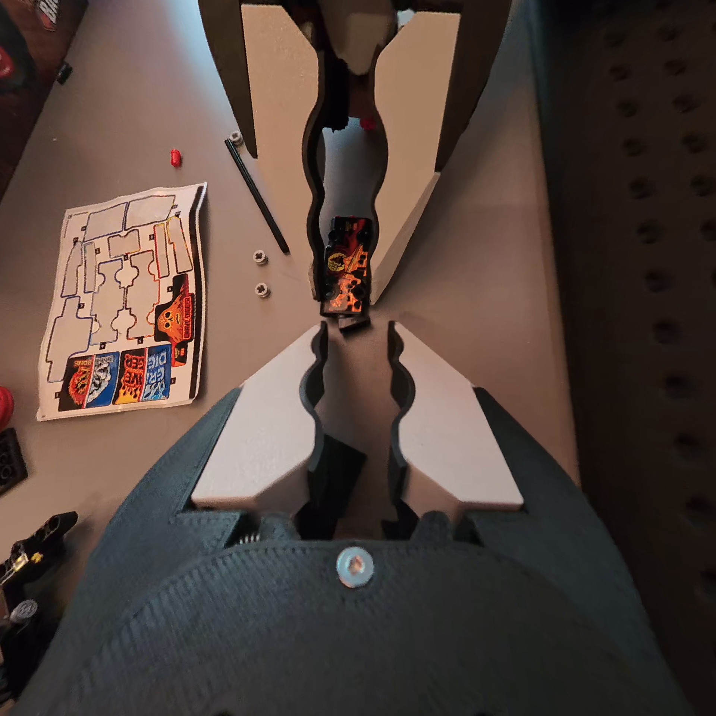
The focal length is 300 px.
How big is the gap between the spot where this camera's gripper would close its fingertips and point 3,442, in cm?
21.5

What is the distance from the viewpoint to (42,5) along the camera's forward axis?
22.6cm

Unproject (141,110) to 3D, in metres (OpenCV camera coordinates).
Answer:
(-0.157, -0.180, 0.219)

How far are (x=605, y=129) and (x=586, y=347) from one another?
0.10 m

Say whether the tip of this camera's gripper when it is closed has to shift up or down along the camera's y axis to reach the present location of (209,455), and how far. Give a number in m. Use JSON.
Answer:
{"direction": "down", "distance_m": 0.039}

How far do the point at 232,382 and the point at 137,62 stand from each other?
269 mm

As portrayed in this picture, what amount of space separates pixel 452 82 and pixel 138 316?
0.19 meters

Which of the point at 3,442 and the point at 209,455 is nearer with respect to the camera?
the point at 209,455

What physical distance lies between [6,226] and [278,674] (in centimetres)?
32.6

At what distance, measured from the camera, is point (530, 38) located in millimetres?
180

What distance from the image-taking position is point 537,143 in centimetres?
16.5

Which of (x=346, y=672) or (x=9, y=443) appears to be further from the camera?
(x=9, y=443)

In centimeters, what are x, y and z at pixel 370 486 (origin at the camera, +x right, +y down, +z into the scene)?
(0.6, 6.1, 14.1)

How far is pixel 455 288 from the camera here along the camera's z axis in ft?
0.51

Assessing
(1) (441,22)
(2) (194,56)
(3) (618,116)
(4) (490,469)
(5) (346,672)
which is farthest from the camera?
(2) (194,56)

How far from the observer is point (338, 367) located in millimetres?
156

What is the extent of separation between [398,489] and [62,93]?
1.235ft

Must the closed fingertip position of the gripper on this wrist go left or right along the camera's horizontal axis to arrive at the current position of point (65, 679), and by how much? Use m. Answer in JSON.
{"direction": "left", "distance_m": 0.040}

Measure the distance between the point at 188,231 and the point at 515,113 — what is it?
20.2cm

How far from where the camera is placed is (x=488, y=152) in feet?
0.55

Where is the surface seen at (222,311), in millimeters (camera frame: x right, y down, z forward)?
(-78, -27, 173)

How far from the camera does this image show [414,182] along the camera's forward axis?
0.12 metres

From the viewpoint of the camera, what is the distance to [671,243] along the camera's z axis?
12.4cm

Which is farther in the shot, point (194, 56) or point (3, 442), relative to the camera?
point (194, 56)

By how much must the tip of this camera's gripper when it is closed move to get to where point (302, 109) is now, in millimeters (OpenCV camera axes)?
(-20, -72, -46)

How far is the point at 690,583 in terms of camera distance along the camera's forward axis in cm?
10.1

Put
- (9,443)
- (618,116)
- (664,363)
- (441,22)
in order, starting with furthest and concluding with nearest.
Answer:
(9,443)
(618,116)
(664,363)
(441,22)
